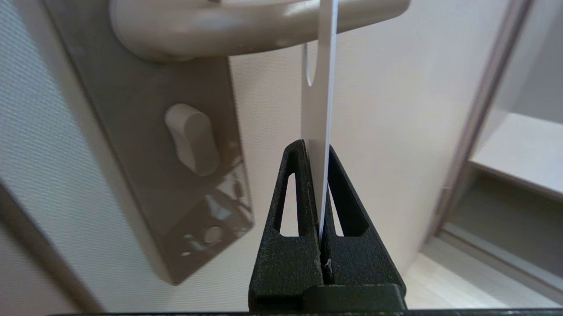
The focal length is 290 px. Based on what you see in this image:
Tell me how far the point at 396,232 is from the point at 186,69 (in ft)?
2.36

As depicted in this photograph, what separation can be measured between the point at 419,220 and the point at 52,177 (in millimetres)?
941

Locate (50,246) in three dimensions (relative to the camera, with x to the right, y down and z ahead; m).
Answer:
(-0.146, 0.055, 0.183)

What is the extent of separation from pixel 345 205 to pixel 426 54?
0.45 meters

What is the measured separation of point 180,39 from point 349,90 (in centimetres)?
23.9

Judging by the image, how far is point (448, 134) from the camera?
0.75 meters

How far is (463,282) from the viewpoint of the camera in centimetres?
103.8

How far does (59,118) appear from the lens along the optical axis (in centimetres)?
15.4

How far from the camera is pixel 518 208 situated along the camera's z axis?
1.21 metres

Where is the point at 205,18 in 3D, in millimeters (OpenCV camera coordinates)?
(-32, -61, 124)

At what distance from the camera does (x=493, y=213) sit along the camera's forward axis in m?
1.19

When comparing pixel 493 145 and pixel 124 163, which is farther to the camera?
pixel 493 145

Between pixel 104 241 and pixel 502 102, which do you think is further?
pixel 502 102

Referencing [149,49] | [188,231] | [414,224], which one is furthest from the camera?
[414,224]

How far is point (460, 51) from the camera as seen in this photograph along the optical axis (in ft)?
1.85

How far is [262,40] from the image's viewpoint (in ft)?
0.44

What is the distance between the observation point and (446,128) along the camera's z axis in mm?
706

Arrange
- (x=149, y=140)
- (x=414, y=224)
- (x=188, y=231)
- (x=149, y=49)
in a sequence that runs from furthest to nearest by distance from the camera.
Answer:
(x=414, y=224) → (x=188, y=231) → (x=149, y=140) → (x=149, y=49)

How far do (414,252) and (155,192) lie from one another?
1085 millimetres

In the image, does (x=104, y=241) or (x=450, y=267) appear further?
(x=450, y=267)

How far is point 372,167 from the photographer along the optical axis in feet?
1.52

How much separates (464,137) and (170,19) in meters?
0.98

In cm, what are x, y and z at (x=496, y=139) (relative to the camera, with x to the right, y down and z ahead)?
(78.9, -7.5, 104.7)
